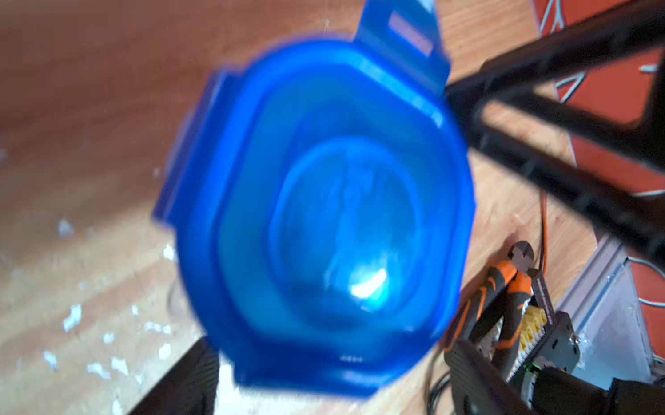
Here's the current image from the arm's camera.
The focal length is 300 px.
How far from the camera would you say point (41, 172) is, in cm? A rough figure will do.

16 centimeters

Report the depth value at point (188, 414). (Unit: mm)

84 millimeters

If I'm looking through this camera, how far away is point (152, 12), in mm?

176 millimeters

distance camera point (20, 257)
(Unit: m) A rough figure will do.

0.15 meters

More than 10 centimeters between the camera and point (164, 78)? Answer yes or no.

yes

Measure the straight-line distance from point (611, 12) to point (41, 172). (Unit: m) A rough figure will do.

0.24 meters

